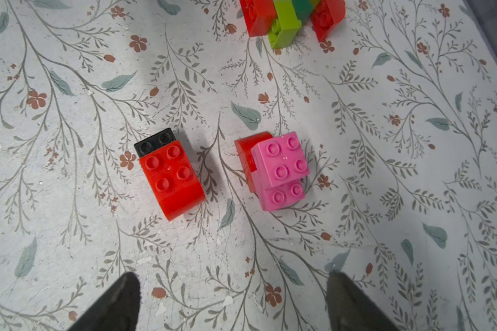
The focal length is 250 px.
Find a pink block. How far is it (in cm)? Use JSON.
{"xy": [282, 164], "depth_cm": 17.7}
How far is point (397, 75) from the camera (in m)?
0.30
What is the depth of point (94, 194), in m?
0.20
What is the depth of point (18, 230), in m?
0.19
